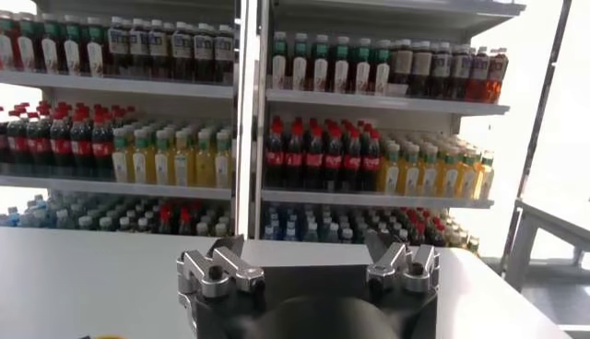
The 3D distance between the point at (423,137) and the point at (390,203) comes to 36.8 cm.
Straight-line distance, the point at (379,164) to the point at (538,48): 111.7 cm.
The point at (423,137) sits 130.2 cm from the camera.
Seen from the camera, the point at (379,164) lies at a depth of 113.8 cm.
